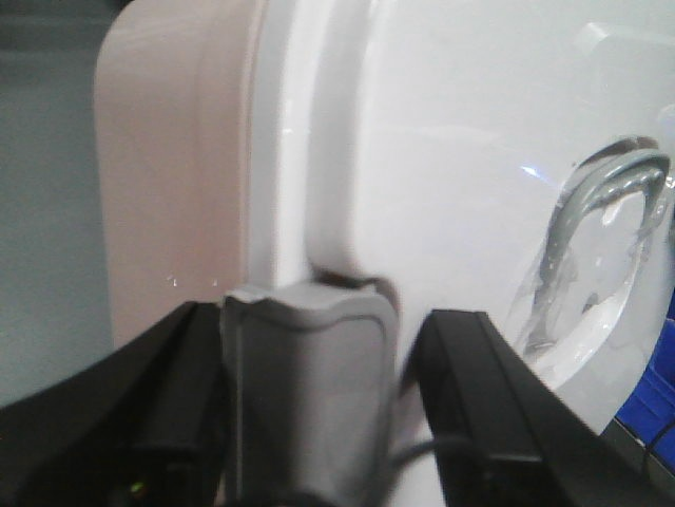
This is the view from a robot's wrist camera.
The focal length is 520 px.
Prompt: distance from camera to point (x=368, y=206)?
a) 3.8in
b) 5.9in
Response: a

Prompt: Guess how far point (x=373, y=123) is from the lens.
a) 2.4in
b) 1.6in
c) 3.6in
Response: c

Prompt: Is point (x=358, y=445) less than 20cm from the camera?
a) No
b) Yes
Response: b

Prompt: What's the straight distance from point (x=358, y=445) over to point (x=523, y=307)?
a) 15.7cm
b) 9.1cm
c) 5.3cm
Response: b

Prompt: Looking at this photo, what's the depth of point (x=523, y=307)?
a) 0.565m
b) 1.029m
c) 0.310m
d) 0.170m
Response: d

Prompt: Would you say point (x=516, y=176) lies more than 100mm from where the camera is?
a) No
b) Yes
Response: b

